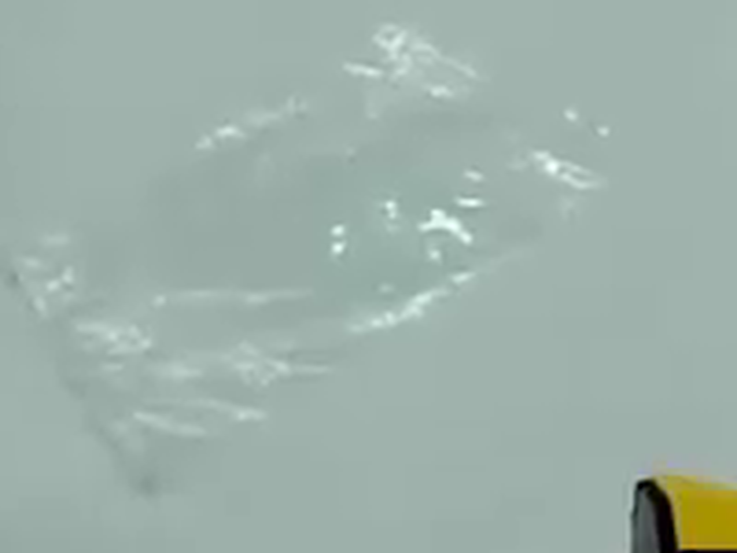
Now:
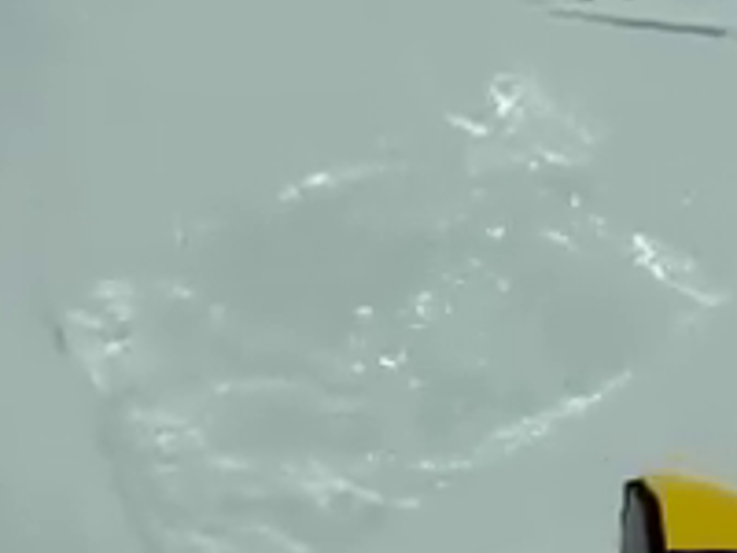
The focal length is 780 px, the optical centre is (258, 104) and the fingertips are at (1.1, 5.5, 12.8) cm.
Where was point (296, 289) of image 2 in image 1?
[218, 219]
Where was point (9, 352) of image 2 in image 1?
out of view
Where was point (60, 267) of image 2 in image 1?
[7, 228]
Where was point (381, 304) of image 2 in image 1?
[295, 220]
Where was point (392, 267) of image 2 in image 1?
[303, 191]
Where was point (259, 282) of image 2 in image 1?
[186, 218]
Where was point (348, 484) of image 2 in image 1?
[277, 360]
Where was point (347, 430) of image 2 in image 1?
[272, 317]
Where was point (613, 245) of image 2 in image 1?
[506, 156]
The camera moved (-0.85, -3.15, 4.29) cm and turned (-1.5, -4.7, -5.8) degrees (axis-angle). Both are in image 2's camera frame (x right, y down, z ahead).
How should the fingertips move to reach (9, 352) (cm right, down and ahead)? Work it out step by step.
In image 1: out of view, so can't triangulate
Estimated depth ≈ 28.6 cm
Right of the camera ≈ -9.8 cm
Down from the camera ≈ 9.8 cm
Offset = (right, down, depth) − fingertips = (-9.8, 9.8, 28.6) − (1.1, 5.5, 12.8) = (-10.9, 4.3, 15.8) cm
Between the fingers? no
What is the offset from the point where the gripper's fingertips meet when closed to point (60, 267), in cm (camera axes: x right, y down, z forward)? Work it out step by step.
In image 1: (7, 228)
Lens distortion: small
Without the rotation = (7, 228) rotated by (1.5, 4.7, 5.8) degrees = (67, 182)
Disparity in y = 182 − 267 = -85 px
Pixels from centre = 182 − 104 = 78 px
Depth = (focal length × move down − pixels from centre × move ahead) ÷ disparity = (780 × (-3.15) − 78 × 4.29) ÷ (-85) = (-2457 − 334.62) ÷ (-85) = -2791.62 ÷ (-85) = 32.8 cm
Right of the camera ≈ -8.7 cm
Down from the camera ≈ 7.1 cm
Offset = (right, down, depth) − fingertips = (-8.7, 7.1, 32.8) − (1.1, 5.5, 12.8) = (-9.8, 1.6, 20.0) cm
Between the fingers? no
